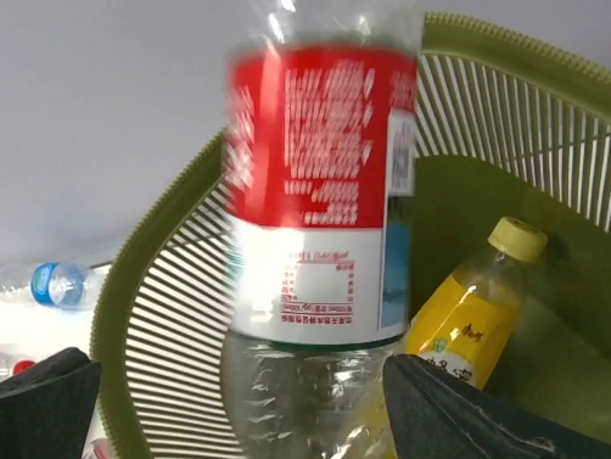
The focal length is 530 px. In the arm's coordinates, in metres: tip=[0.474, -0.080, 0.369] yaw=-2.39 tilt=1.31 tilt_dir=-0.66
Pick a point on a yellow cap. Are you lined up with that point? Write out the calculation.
Yellow cap: at (519, 240)
Going straight down, the gripper lands at: (292, 377)
Offset right in the image ≈ 0.073 m
Offset up in the image ≈ 0.104 m
Image right, in the arm's axes = (cos(yaw), sin(yaw)) = (cos(-2.39), sin(-2.39)) = (-0.731, -0.683)
Image up, in the arm's axes = (-sin(yaw), cos(yaw)) = (0.683, -0.731)
Move = offset right × image right + offset up × image up = 0.073 × (-0.731, -0.683) + 0.104 × (0.683, -0.731) = (0.018, -0.126) m
New position = tip + move = (0.474, -0.080) + (0.018, -0.126) = (0.492, -0.206) m
Length of the move = √(0.018² + (-0.126)²) = 0.127 m
Lined up (within 0.02 m)? 0.127 ≥ 0.02, so no
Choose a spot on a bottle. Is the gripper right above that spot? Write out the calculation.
Bottle: at (465, 319)
Going straight down, the gripper lands at: (292, 377)
Offset right in the image ≈ 0.035 m
Offset up in the image ≈ 0.068 m
Image right, in the arm's axes = (cos(yaw), sin(yaw)) = (cos(-2.39), sin(-2.39)) = (-0.731, -0.683)
Image up, in the arm's axes = (-sin(yaw), cos(yaw)) = (0.683, -0.731)
Move = offset right × image right + offset up × image up = 0.035 × (-0.731, -0.683) + 0.068 × (0.683, -0.731) = (0.021, -0.074) m
New position = tip + move = (0.474, -0.080) + (0.021, -0.074) = (0.495, -0.154) m
Length of the move = √(0.021² + (-0.074)²) = 0.077 m
Lined up (within 0.02 m)? 0.077 ≥ 0.02, so no
